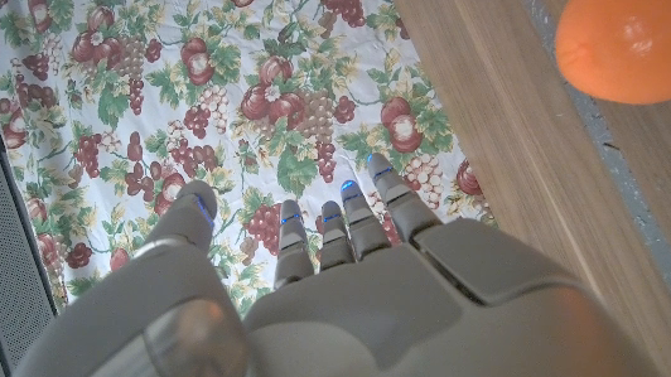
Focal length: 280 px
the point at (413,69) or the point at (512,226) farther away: The point at (413,69)
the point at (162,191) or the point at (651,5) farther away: The point at (162,191)
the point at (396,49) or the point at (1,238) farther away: The point at (1,238)
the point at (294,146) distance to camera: 53 cm
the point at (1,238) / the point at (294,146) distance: 135 cm
